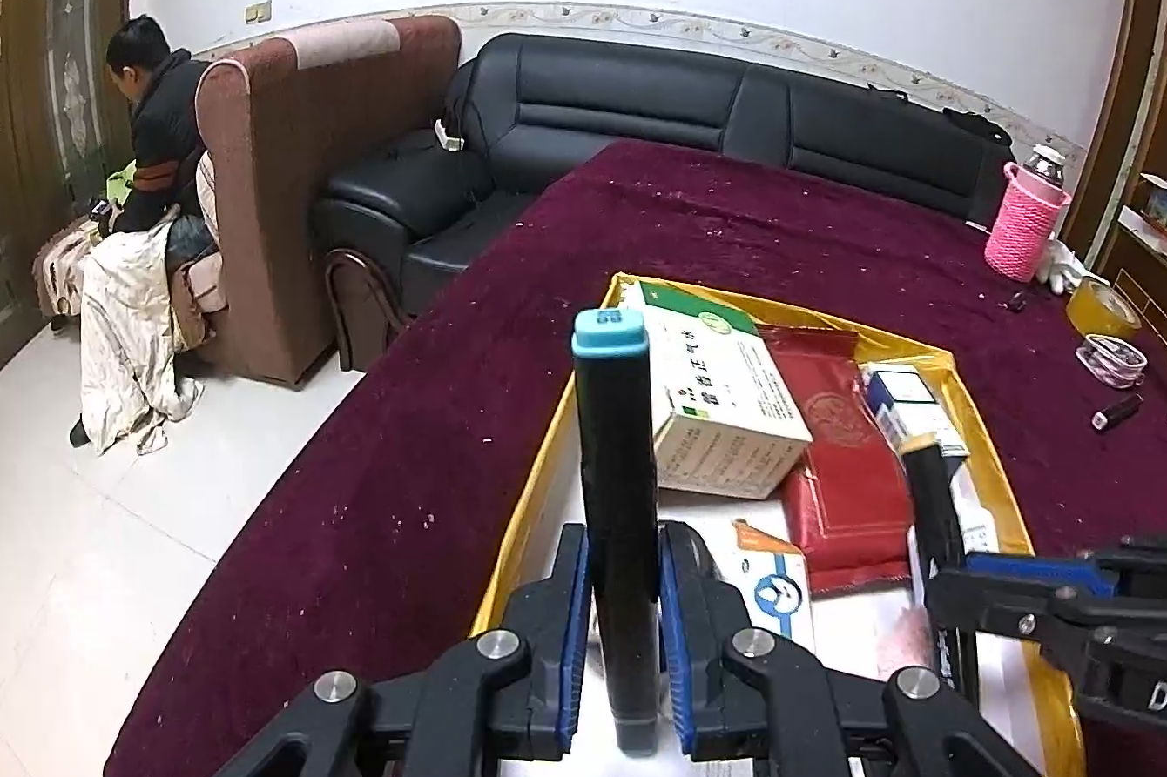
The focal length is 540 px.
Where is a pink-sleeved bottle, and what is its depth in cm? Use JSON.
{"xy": [1026, 224], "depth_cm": 49.6}
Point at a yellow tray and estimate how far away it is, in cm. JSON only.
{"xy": [532, 477], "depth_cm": 18.5}
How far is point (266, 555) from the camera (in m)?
0.18
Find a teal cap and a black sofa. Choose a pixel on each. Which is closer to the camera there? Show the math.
Teal cap: pixel (610, 332), depth ~ 9.1 cm
Black sofa: pixel (715, 111), depth ~ 133.9 cm
Comparison: 9.1 < 133.9
Closer to the camera: teal cap
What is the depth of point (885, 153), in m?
1.32
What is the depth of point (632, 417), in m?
0.10
